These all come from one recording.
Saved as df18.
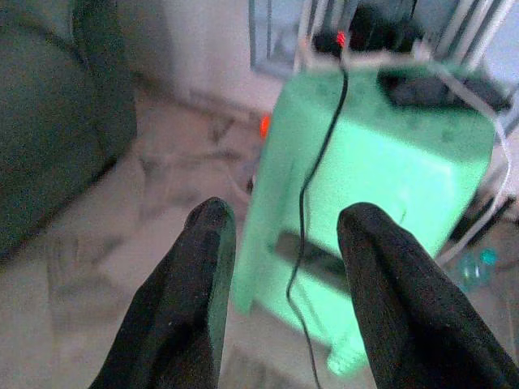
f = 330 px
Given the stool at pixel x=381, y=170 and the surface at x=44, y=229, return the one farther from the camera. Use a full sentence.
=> In this photo, of the stool at pixel x=381, y=170 and the surface at x=44, y=229, the more distant one is the surface at x=44, y=229.
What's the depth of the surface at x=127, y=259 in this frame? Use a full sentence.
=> By my estimate, the surface at x=127, y=259 is 933 mm from the camera.
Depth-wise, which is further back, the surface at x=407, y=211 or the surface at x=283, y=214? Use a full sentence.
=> Of the surface at x=407, y=211 and the surface at x=283, y=214, the camera is farther from the surface at x=283, y=214.
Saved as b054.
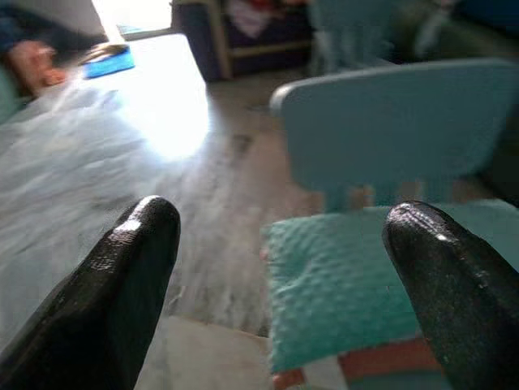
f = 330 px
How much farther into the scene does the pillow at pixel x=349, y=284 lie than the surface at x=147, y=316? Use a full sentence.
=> The camera's distance to the pillow at pixel x=349, y=284 is greater than its distance to the surface at x=147, y=316 by 380 mm.
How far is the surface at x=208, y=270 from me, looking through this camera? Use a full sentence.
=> The photo places the surface at x=208, y=270 at a depth of 1041 mm.
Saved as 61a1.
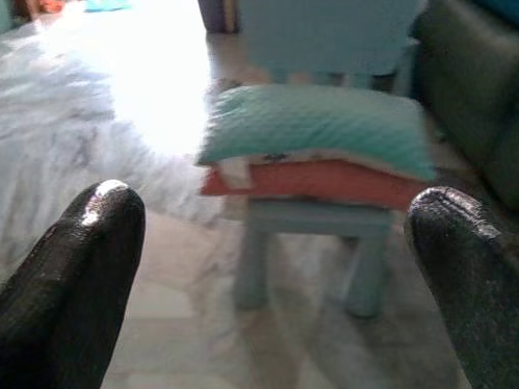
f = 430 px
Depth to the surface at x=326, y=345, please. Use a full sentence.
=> The photo places the surface at x=326, y=345 at a depth of 946 mm.
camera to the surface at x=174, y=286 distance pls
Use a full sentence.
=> Seen from the camera, the surface at x=174, y=286 lies at a depth of 1055 mm.
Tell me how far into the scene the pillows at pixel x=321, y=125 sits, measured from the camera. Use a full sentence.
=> The photo places the pillows at pixel x=321, y=125 at a depth of 780 mm.
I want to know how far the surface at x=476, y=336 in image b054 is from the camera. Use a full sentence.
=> The distance between the lens and the surface at x=476, y=336 in image b054 is 66 mm.
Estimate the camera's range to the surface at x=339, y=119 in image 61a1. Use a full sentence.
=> The depth of the surface at x=339, y=119 in image 61a1 is 781 mm.
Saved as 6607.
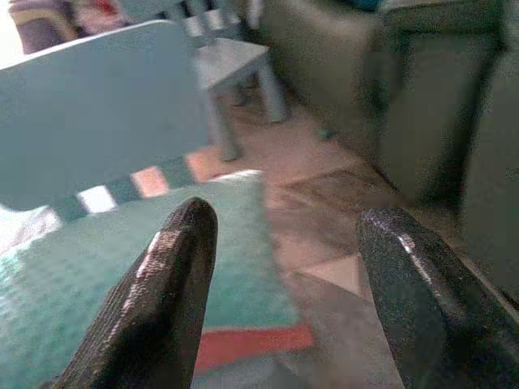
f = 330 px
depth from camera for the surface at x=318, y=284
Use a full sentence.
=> The camera's distance to the surface at x=318, y=284 comes out to 827 mm.
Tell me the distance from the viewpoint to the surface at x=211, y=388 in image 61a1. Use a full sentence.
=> The distance between the lens and the surface at x=211, y=388 in image 61a1 is 878 mm.
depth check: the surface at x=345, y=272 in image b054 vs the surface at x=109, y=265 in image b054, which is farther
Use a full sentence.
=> In terms of distance to the camera, between the surface at x=345, y=272 in image b054 and the surface at x=109, y=265 in image b054 the larger belongs to the surface at x=345, y=272 in image b054.
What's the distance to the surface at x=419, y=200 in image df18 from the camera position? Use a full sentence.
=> Seen from the camera, the surface at x=419, y=200 in image df18 lies at a depth of 384 mm.
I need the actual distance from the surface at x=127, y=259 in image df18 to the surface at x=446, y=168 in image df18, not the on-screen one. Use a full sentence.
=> The actual distance between the surface at x=127, y=259 in image df18 and the surface at x=446, y=168 in image df18 is close to 840 mm.
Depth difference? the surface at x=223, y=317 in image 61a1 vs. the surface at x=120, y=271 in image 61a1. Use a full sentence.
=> The offset in depth of the surface at x=223, y=317 in image 61a1 relative to the surface at x=120, y=271 in image 61a1 is 905 mm.
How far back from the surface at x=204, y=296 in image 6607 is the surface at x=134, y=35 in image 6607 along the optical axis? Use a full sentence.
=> The depth gap between the surface at x=204, y=296 in image 6607 and the farther surface at x=134, y=35 in image 6607 is 351 mm.
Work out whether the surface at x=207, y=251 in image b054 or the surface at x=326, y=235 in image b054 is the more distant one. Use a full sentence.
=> Of the pair the surface at x=207, y=251 in image b054 and the surface at x=326, y=235 in image b054, the one farther out is the surface at x=207, y=251 in image b054.
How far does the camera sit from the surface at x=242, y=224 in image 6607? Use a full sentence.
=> By my estimate, the surface at x=242, y=224 in image 6607 is 417 mm from the camera.
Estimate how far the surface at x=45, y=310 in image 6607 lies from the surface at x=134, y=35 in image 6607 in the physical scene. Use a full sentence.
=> Going straight from the surface at x=134, y=35 in image 6607 to the surface at x=45, y=310 in image 6607 covers 353 mm.
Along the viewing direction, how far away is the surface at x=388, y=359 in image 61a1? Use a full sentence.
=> The surface at x=388, y=359 in image 61a1 is at a depth of 928 mm.
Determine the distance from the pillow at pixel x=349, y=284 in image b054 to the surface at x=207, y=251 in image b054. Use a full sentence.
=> The distance separating the pillow at pixel x=349, y=284 in image b054 and the surface at x=207, y=251 in image b054 is roughly 703 mm.
